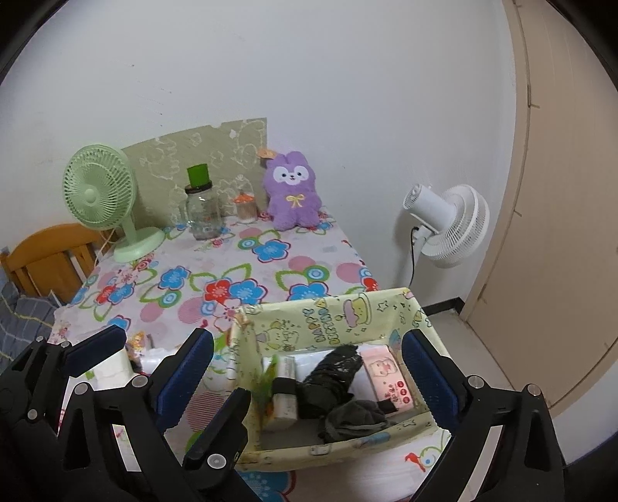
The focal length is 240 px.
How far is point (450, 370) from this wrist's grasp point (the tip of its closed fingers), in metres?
0.078

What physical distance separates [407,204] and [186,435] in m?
0.741

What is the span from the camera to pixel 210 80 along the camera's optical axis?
45.4 centimetres

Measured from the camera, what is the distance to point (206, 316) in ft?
1.163

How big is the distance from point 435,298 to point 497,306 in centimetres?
36.6

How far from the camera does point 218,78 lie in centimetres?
45.6

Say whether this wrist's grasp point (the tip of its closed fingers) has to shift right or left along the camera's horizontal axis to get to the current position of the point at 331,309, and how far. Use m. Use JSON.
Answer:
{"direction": "right", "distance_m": 0.024}

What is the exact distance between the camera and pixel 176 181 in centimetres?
59.1

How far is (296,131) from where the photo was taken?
23.20 inches

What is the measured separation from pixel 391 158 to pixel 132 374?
838 millimetres

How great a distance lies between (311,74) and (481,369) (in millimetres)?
1457

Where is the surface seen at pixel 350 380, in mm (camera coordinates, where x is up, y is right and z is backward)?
(-128, 48, -239)

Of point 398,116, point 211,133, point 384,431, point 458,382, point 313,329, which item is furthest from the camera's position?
point 398,116

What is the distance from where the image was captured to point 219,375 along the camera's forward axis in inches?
10.61

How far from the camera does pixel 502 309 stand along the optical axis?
0.882 metres

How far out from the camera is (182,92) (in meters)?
0.449

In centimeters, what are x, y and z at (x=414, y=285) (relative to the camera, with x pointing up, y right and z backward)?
(-9.9, 51.0, -104.6)

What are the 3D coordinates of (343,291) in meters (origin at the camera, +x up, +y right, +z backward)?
(-0.045, 0.062, -0.399)

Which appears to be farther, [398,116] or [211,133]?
[398,116]

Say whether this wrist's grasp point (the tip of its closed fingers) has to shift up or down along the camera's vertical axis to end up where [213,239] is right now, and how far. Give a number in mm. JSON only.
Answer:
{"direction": "up", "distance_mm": 98}

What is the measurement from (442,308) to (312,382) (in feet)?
4.238

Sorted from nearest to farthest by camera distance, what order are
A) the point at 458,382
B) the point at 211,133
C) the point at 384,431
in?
the point at 458,382 < the point at 384,431 < the point at 211,133

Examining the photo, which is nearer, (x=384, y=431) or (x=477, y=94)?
(x=384, y=431)

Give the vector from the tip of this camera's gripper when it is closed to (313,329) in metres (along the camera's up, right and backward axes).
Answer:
(-0.035, 0.006, -0.128)

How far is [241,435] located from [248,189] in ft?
2.187

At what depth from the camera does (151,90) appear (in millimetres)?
414
